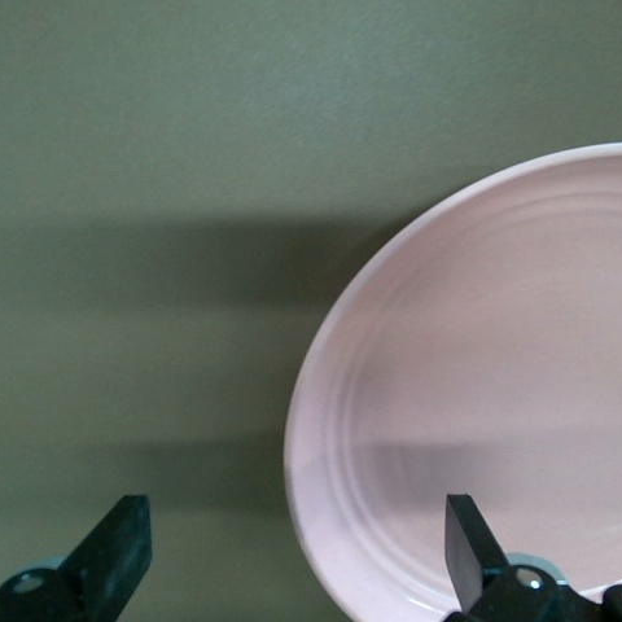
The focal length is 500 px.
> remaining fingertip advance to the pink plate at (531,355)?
1.1 centimeters
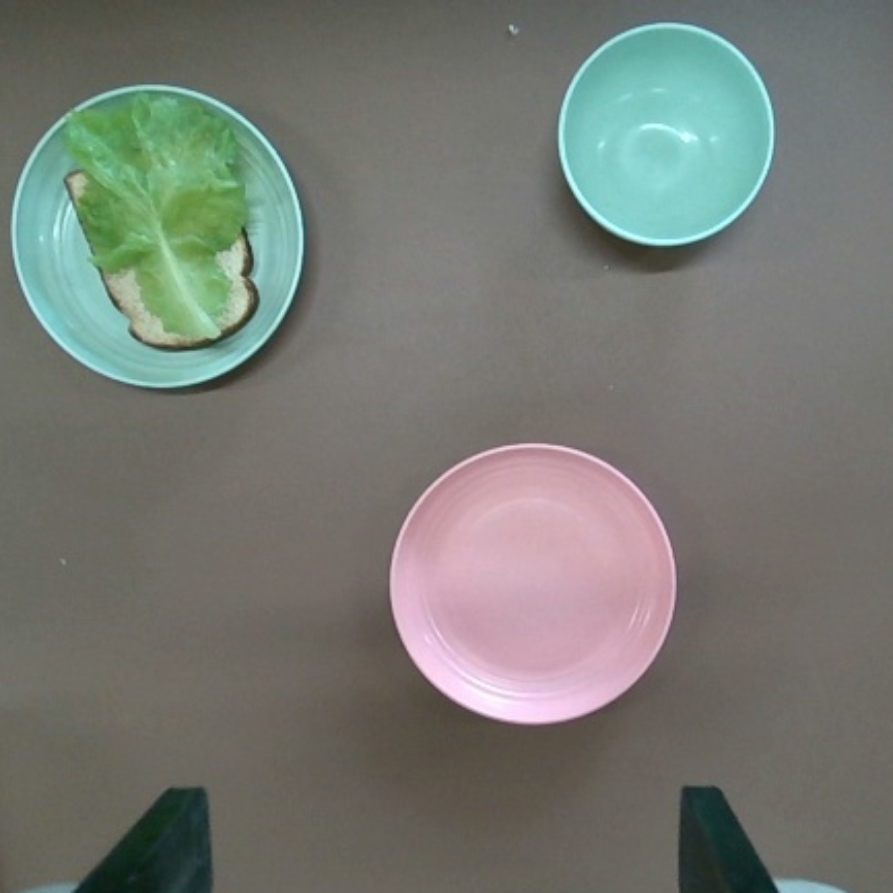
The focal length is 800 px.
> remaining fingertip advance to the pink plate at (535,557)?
40.9 centimeters
